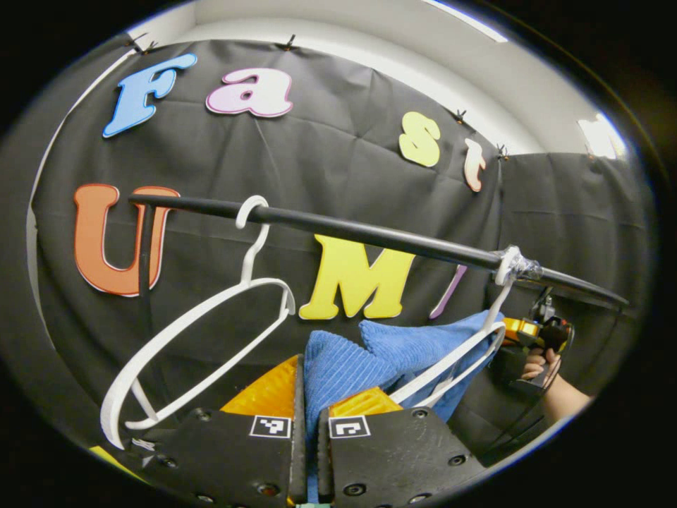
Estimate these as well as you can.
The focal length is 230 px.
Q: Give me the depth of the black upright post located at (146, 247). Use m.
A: Estimated at 0.203 metres.
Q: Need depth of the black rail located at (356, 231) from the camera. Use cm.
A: I'd estimate 16.0 centimetres.
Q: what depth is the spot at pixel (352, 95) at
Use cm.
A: About 47.6 centimetres from the camera.
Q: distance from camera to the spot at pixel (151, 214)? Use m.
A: 0.199 metres or so.
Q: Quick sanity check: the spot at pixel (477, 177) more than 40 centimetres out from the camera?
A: yes
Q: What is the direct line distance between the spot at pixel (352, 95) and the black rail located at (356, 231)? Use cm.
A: approx 57.4 centimetres
